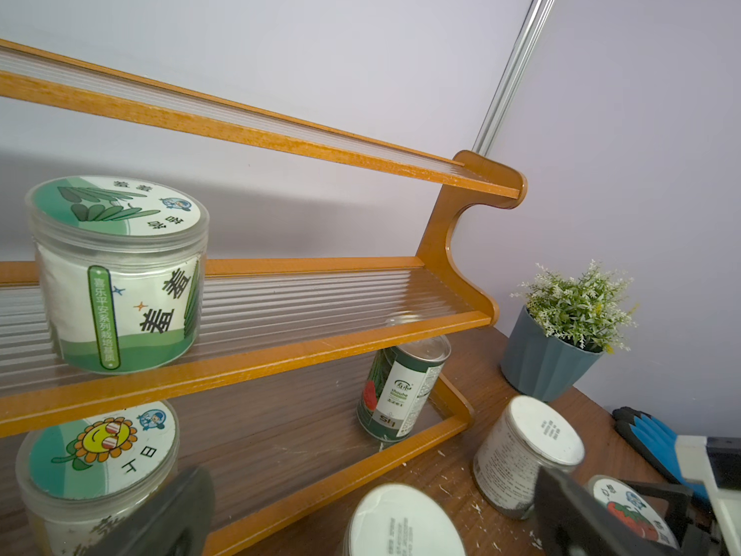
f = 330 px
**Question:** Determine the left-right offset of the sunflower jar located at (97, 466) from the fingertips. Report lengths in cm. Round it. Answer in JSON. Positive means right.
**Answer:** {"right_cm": -16}

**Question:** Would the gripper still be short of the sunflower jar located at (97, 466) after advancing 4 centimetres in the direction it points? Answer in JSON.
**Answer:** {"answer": true}

